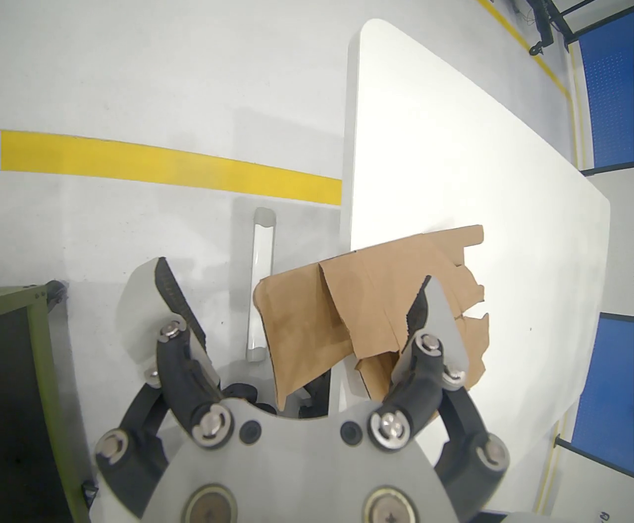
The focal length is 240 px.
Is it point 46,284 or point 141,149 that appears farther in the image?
point 141,149

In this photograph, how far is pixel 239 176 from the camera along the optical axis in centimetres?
74.1

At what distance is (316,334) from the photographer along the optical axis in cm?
15.8

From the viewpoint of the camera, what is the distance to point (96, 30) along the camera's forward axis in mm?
542

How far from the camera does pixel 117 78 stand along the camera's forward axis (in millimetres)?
581

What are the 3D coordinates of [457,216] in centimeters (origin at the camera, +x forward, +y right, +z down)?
(24.0, 15.9, -5.0)

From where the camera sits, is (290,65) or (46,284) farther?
(290,65)

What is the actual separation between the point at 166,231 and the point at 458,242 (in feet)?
2.282

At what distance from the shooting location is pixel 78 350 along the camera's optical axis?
581 millimetres

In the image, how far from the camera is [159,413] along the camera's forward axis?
0.078 m

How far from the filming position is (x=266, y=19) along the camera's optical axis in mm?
749

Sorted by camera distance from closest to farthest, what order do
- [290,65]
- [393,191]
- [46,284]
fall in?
[393,191]
[46,284]
[290,65]

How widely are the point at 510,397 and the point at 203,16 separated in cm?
120.0

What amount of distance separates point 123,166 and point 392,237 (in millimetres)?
728

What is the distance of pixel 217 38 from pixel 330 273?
0.922m

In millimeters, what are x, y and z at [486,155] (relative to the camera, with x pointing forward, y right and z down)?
(260, 210, -126)

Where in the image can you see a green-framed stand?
(29,346)

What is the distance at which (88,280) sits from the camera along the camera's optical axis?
586mm
